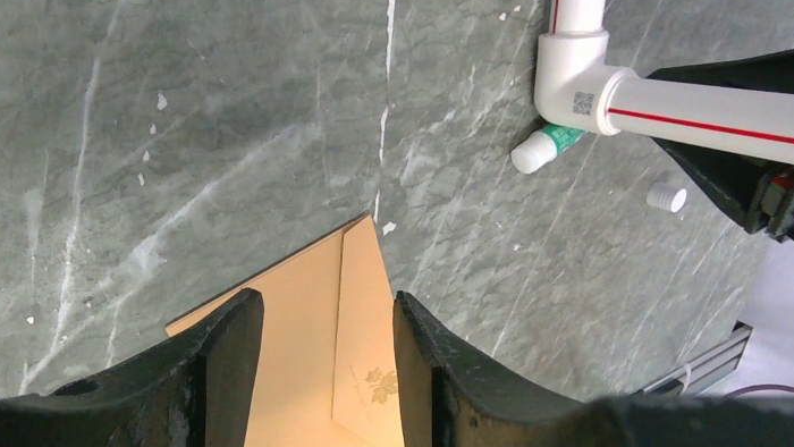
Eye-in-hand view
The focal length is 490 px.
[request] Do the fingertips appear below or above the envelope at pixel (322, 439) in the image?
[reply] above
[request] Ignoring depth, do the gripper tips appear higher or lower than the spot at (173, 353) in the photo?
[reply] higher
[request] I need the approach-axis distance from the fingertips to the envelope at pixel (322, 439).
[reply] 12 mm
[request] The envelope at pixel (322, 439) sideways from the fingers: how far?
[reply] 9 mm to the left
